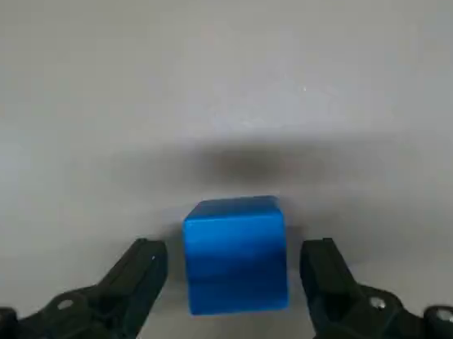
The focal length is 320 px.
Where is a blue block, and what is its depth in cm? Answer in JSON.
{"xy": [234, 236], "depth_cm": 15.1}
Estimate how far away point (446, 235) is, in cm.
20.0
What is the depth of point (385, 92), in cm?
19.8
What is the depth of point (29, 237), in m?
0.199
